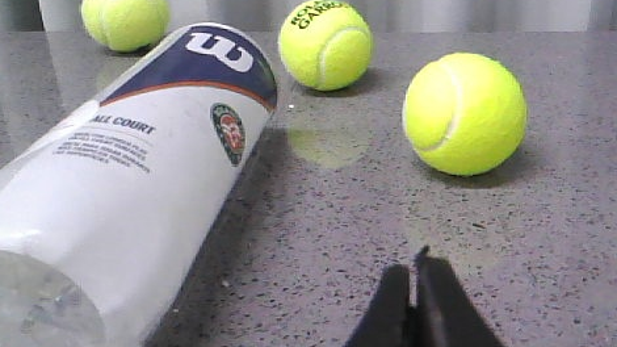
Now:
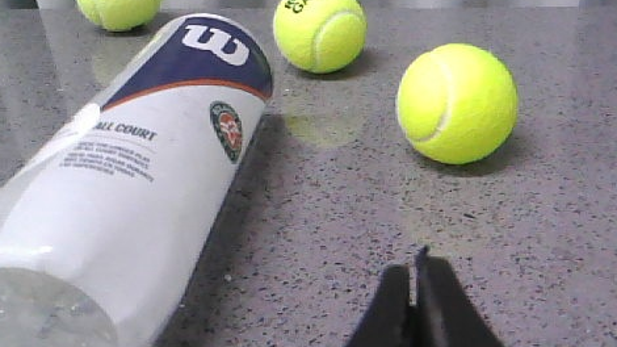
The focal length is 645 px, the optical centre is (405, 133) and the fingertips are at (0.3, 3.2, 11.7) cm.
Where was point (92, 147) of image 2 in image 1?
[88, 137]
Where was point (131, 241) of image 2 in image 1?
[124, 230]
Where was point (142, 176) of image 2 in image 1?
[138, 167]
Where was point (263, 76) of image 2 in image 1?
[267, 85]
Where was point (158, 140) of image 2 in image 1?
[156, 134]
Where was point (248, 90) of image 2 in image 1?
[252, 96]
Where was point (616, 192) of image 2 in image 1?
out of view
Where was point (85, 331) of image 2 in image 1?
[71, 325]
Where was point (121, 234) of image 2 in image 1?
[113, 222]
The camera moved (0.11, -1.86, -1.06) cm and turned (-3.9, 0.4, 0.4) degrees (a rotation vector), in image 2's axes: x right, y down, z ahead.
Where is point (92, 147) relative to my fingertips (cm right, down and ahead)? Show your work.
Same point in image 1: (88, 137)
Lens distortion: small
With the camera's turn undone = (88, 137) rotated by (3.9, -0.4, -0.4) degrees = (82, 95)
Shift in y = 95 - 147 = -52 px
Pixels from centre = 95 - 133 = -38 px
Depth = (focal length · move down - pixels from centre · move ahead) / shift = (645 · (-1.86) - (-38) · (-1.06)) / (-52) = (-1199.7 - 40.28) / (-52) = -1239.98 / (-52) = 23.8 cm
Right of the camera ≈ -11.4 cm
Down from the camera ≈ 0.5 cm
Offset = (right, down, depth) - fingertips = (-11.4, 0.5, 23.8) - (0.3, 3.2, 11.7) = (-11.7, -2.7, 12.1) cm
Between the fingers? no
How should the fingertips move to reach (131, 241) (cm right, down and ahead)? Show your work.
Same point in image 1: (124, 230)
Lens distortion: small
With the camera's turn undone = (124, 230) rotated by (3.9, -0.4, -0.4) degrees = (121, 188)
Shift in y = 188 - 241 = -53 px
Pixels from centre = 188 - 133 = 55 px
Depth = (focal length · move down - pixels from centre · move ahead) / shift = (645 · (-1.86) - 55 · (-1.06)) / (-53) = (-1199.7 - (-58.3)) / (-53) = -1141.4 / (-53) = 21.5 cm
Right of the camera = (x - centre x) · depth / focal length = (131 - 405) · 21.5 / 645 = -9.1 cm
Down from the camera = (y - centre y) · depth / focal length = (241 - 133) · 21.5 / 645 = 3.6 cm
Offset = (right, down, depth) - fingertips = (-9.1, 3.6, 21.5) - (0.3, 3.2, 11.7) = (-9.4, 0.4, 9.8) cm
Between the fingers? no
